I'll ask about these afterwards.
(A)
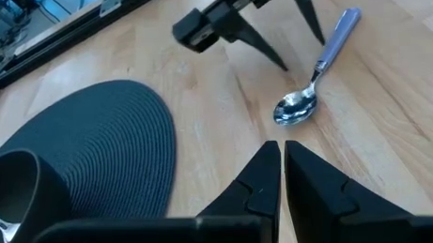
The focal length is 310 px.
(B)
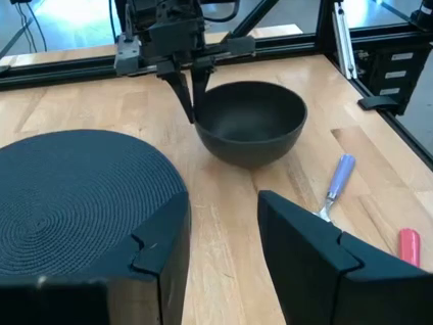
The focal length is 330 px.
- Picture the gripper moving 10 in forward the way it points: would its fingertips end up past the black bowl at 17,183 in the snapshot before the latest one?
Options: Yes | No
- Yes
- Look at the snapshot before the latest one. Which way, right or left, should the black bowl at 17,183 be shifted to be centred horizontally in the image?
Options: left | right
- right
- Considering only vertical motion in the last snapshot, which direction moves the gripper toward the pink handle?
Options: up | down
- down
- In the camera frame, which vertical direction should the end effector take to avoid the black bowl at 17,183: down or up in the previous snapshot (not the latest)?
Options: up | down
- up
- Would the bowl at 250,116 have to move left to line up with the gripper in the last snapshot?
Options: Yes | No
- Yes
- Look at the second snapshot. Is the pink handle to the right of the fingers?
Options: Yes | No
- Yes
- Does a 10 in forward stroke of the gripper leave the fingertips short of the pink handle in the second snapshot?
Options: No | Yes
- No
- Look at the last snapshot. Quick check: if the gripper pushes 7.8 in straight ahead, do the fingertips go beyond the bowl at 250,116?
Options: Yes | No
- No
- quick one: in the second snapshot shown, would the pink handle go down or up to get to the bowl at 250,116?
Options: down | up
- up
